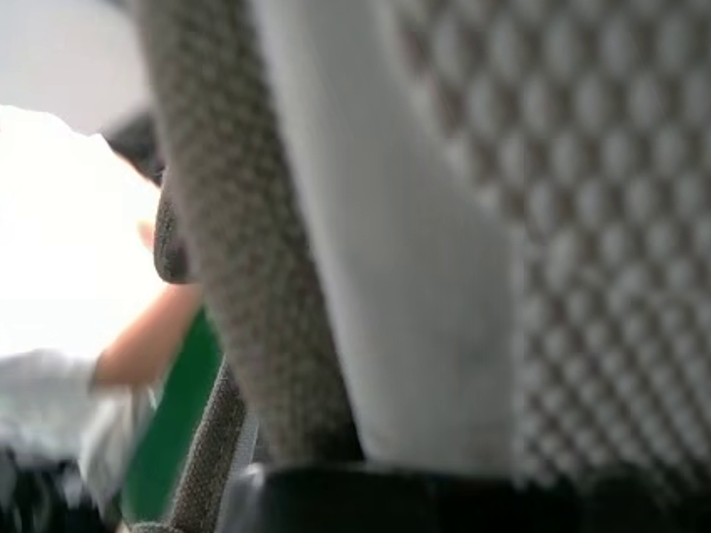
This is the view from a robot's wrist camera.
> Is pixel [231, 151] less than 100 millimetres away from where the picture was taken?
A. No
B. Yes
B
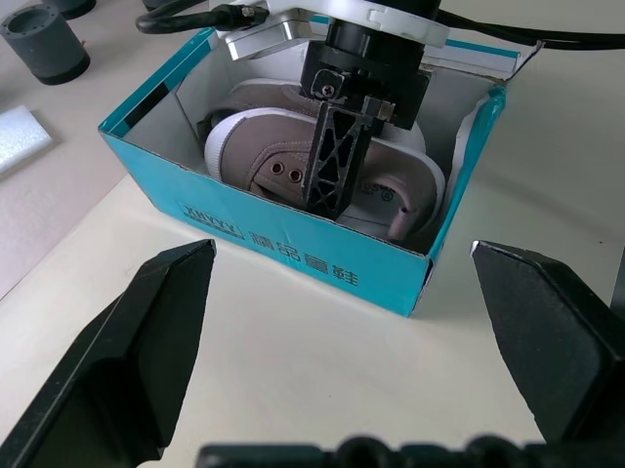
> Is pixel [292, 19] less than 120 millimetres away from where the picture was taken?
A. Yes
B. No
B
